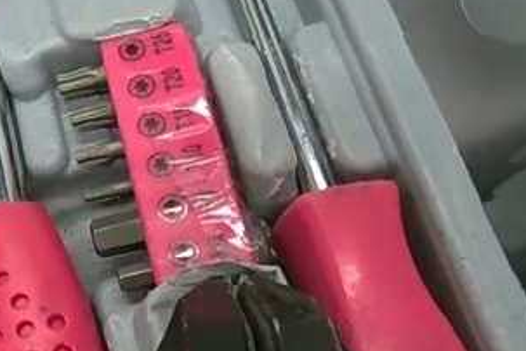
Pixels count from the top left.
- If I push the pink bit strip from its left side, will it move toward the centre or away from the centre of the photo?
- Toward the centre.
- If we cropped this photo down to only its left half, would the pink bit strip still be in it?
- Yes.
